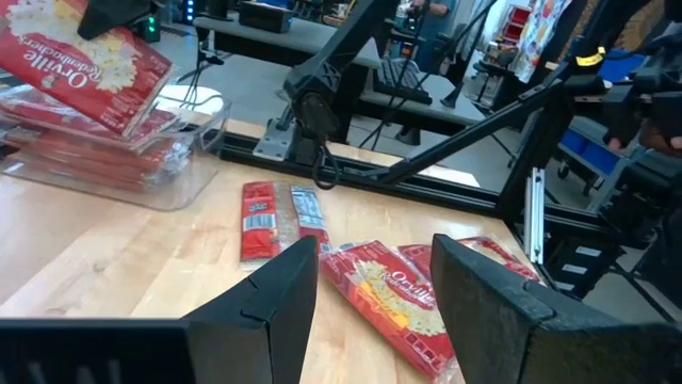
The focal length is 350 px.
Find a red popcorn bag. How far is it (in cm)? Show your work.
Position in the image: (282, 218)
Edge pixels: (242, 227), (320, 210)
Apparent span = √((320 − 242)² + (227 − 210)²) = 80 px
Real span ≈ 10.6 cm
Depth = focal length × real span / apparent span = 350 × 10.6 / 80 = 46.4 cm
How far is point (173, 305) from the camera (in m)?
0.308
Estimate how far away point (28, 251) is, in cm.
32.2
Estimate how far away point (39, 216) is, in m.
0.363
